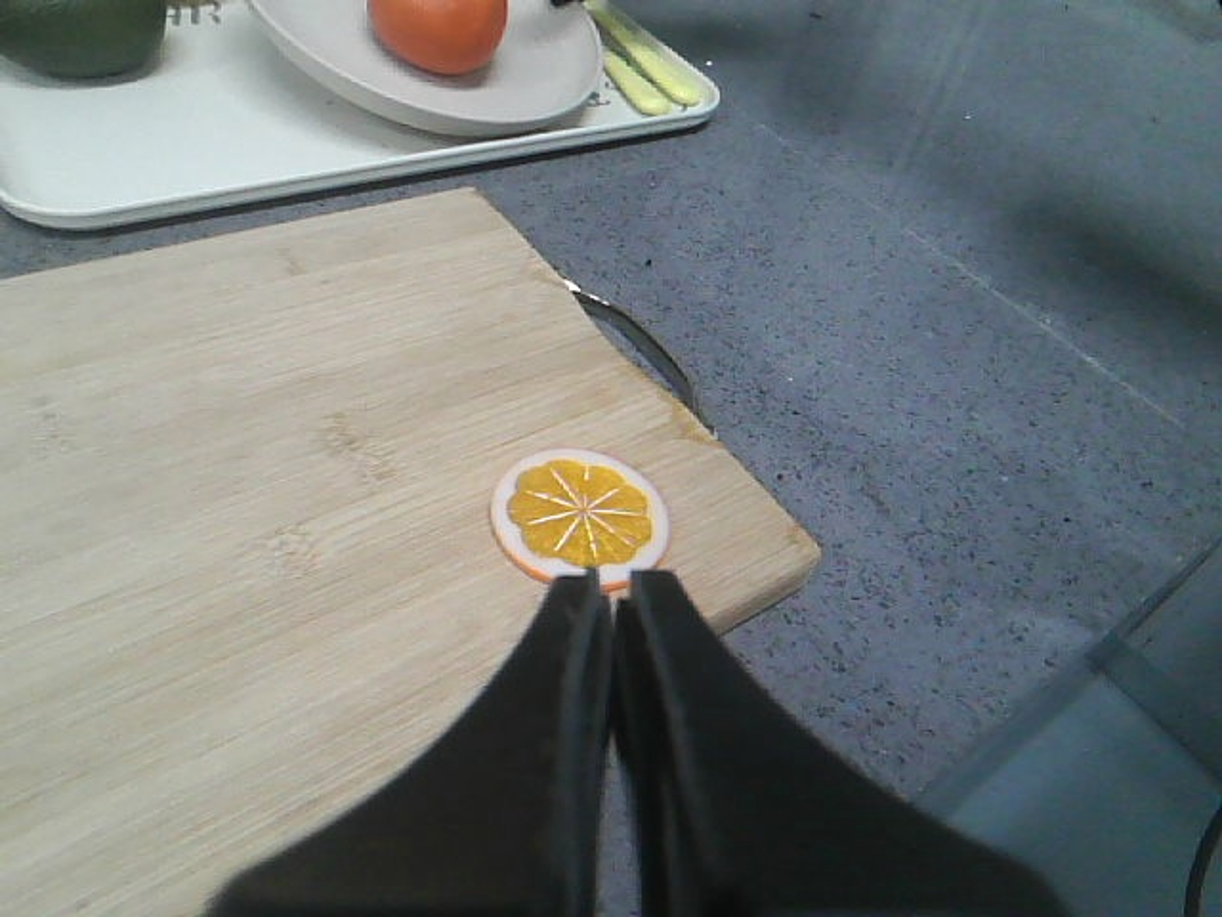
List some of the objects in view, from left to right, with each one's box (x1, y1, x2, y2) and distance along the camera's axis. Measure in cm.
- wooden cutting board: [0, 191, 819, 917], 27.7 cm
- white tray: [0, 0, 720, 229], 45.8 cm
- white plate: [248, 0, 601, 138], 54.8 cm
- orange slice: [491, 449, 670, 590], 30.4 cm
- green vegetable stick: [588, 4, 703, 107], 55.7 cm
- green vegetable stick: [603, 50, 672, 117], 54.6 cm

